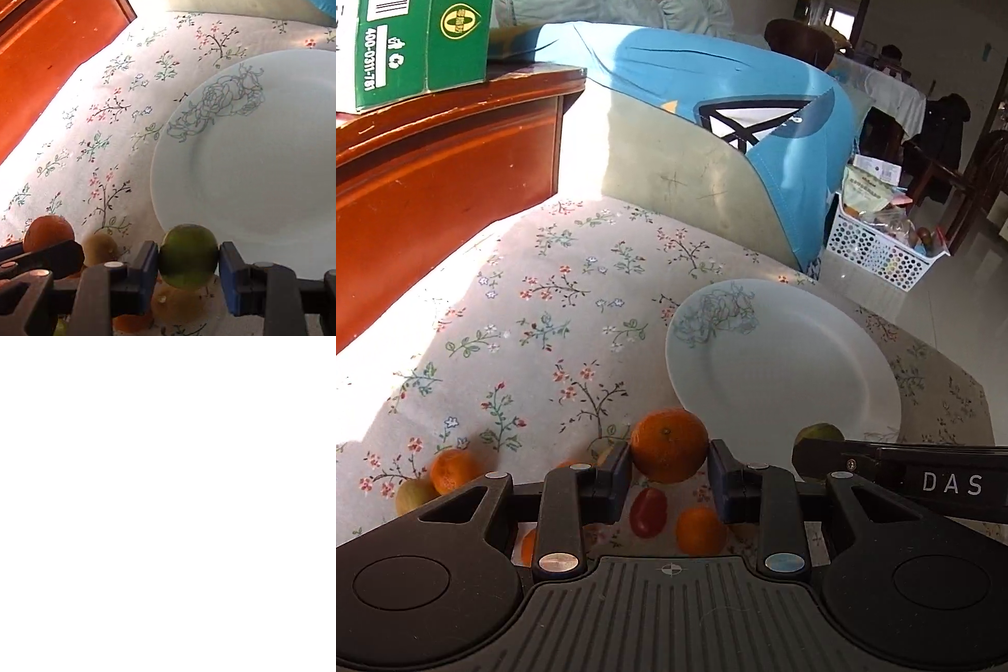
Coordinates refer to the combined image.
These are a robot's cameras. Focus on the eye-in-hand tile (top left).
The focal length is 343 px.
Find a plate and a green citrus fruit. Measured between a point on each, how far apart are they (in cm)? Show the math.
Plate: at (287, 158), depth ~ 24.2 cm
Green citrus fruit: at (189, 261), depth ~ 13.5 cm
Difference in the image plane ~ 8.5 cm
Depth difference = 24.2 - 13.5 = 10.7 cm
Total distance = sqrt(difference in the image plane**2 + depth difference**2) = sqrt(8.5**2 + 10.7**2) = 13.7 cm
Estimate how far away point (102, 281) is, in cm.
8.6
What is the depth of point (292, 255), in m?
0.19
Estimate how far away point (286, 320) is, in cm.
6.7
